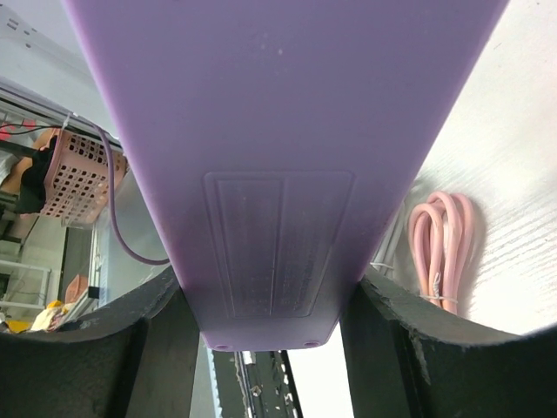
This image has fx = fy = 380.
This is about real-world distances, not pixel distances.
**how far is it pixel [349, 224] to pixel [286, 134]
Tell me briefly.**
Around 2.9 cm, point to point.

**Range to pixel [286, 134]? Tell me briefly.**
Roughly 6.1 cm from the viewpoint.

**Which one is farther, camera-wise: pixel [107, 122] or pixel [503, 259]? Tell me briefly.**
Pixel [107, 122], by depth.

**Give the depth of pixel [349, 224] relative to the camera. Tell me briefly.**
Looks like 8.2 cm.

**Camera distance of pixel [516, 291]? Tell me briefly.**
It's about 26.1 cm away.

